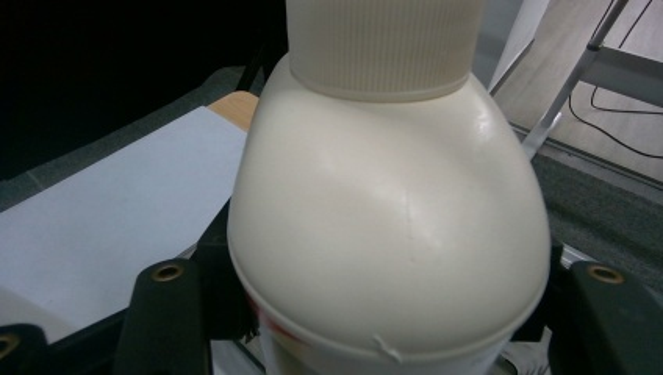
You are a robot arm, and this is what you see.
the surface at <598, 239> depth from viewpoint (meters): 1.15
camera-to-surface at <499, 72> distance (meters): 1.59
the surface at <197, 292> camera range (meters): 0.06
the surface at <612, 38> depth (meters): 1.52
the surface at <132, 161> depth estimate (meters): 0.45
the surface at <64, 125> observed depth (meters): 1.26
